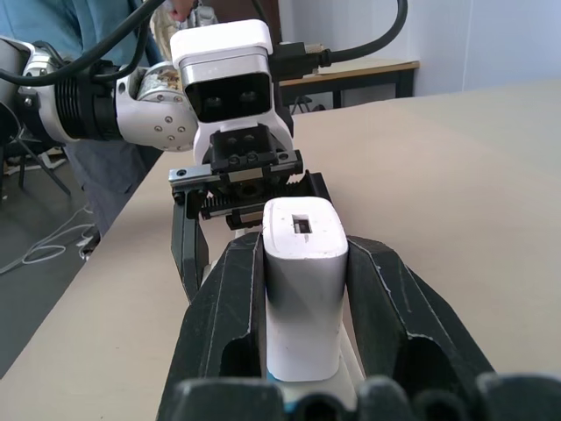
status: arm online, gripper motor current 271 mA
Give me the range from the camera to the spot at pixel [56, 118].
Approximately 243 millimetres.
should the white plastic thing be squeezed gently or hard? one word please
gently
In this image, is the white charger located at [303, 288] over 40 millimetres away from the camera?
Yes.
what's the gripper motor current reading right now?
271 mA
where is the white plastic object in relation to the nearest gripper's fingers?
it's between the two black fingers.
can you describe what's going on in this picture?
a black gripper in the foreground is holding a white, rounded plastic object with a small slot in its end, above a pale tabletop. another robot arm with a black gripper reaches in from the left. someone in blue stands behind it, and there's a wooden table by a pale wall in the back.
